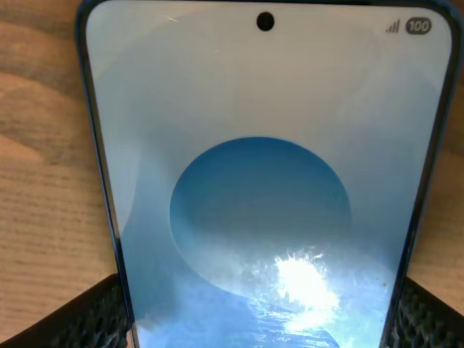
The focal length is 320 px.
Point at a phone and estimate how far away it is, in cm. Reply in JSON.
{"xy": [267, 102], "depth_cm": 6.8}
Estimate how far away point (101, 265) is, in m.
0.097
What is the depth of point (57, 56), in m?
0.073
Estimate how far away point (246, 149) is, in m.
0.072
